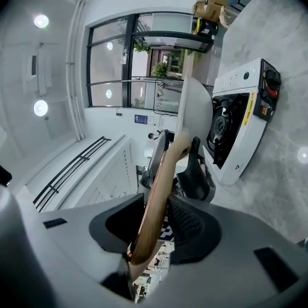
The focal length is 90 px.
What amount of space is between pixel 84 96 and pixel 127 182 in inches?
150.49

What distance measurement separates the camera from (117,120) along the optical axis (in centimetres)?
260.8

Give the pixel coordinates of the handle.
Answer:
[164,181]

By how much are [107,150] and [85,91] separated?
7.773 feet

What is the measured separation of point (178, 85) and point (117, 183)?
3.415 m

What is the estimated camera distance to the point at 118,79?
213.3 centimetres

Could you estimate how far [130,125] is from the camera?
2.654 meters

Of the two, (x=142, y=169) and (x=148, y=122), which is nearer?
(x=148, y=122)

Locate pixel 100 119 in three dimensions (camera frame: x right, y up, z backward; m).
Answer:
(-1.786, 1.147, -2.688)

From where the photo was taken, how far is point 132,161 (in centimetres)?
349.0

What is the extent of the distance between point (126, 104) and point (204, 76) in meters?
2.302

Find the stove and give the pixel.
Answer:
(243, 114)

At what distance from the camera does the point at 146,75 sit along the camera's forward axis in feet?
6.758

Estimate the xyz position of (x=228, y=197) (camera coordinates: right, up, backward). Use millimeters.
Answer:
(217, -130, -207)

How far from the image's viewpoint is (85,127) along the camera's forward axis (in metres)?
2.963

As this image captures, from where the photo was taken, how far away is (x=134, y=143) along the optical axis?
300.8 centimetres

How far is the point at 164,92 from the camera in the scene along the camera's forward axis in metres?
1.992

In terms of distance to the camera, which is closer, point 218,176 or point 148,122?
point 218,176

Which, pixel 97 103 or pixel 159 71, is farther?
pixel 97 103
